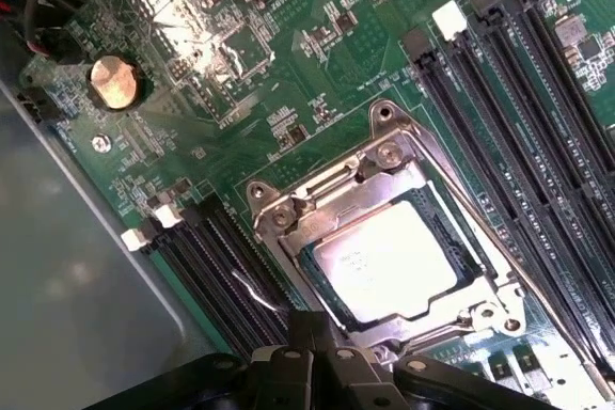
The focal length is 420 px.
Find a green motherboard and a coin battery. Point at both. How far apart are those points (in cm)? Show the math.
Green motherboard: pixel (253, 94), depth ≈ 15.4 cm
Coin battery: pixel (112, 81), depth ≈ 16.0 cm
Difference across the image ≈ 5.5 cm
Depth difference = 16.0 - 15.4 = 0.6 cm
Total distance = √(difference across the image² + depth difference²) = √(5.5² + 0.6²) = 5.5 cm
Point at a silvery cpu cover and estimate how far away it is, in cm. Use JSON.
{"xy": [300, 223], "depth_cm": 15.8}
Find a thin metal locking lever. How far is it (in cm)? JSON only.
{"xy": [256, 296], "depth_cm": 17.9}
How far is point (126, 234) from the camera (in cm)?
16.6
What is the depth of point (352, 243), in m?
0.15
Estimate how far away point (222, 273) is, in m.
0.18
